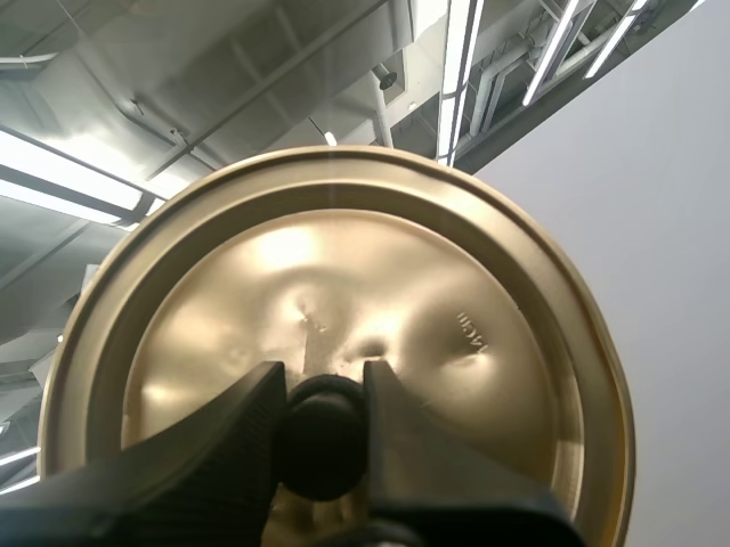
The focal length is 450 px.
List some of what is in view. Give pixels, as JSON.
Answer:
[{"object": "gold lid", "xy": [342, 341]}]

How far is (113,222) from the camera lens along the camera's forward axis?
1085 millimetres

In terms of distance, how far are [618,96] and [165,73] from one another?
3.229ft

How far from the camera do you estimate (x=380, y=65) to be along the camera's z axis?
1.40 metres

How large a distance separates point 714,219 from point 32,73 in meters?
1.17

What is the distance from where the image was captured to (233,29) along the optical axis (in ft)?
3.23

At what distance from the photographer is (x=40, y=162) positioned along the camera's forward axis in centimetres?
81.9

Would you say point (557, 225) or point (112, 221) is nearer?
point (557, 225)

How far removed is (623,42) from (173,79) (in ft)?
6.08

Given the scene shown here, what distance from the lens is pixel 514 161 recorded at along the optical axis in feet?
1.12

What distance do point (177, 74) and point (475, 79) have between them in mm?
1203

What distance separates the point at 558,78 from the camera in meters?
2.06

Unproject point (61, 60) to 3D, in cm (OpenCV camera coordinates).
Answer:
(-64.2, -43.5, 90.3)

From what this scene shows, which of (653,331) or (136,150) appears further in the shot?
(136,150)

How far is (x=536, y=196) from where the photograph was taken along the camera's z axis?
33.4 cm

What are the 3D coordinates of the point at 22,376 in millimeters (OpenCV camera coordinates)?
(-1664, 497, 2082)

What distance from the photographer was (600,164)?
1.086ft

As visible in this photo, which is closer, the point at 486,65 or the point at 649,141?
the point at 649,141
